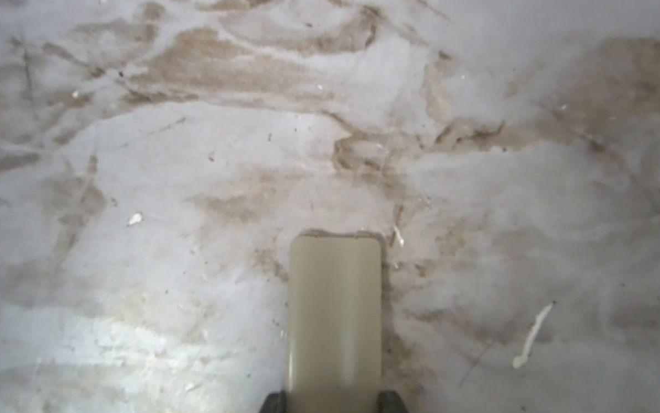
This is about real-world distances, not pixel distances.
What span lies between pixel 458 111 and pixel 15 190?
0.123m

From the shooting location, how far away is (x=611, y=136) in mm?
101

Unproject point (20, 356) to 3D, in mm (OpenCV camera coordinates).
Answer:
(-83, 37, 101)

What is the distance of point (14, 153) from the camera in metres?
0.103

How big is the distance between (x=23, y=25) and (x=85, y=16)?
0.69 inches

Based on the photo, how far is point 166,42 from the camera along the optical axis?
0.103 meters

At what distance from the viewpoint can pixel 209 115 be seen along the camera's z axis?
102 millimetres

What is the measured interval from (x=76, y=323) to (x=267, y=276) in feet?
0.172

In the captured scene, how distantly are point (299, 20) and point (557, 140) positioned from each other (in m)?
0.077

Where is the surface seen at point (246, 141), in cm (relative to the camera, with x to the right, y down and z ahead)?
(-2.3, -1.7, 10.2)

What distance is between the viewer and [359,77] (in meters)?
0.102

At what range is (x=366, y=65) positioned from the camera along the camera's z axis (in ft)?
0.334

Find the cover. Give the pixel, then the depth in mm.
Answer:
(335,308), 93 mm

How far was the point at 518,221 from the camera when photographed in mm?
100

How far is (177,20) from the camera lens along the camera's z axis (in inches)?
4.05
